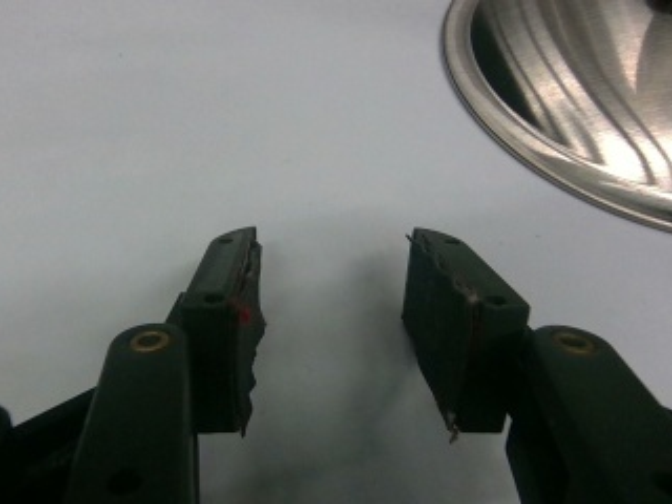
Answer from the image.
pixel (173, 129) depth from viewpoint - 14 centimeters
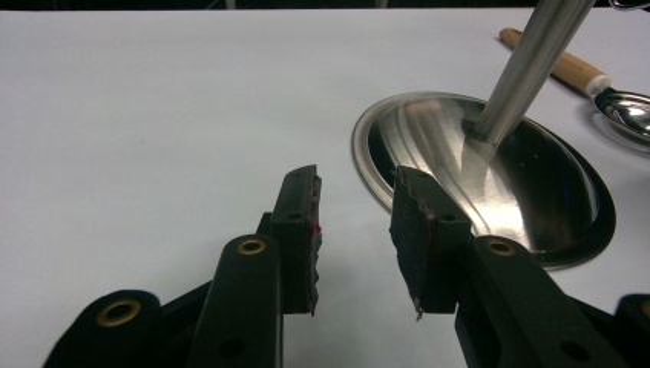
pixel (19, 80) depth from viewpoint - 21 centimeters
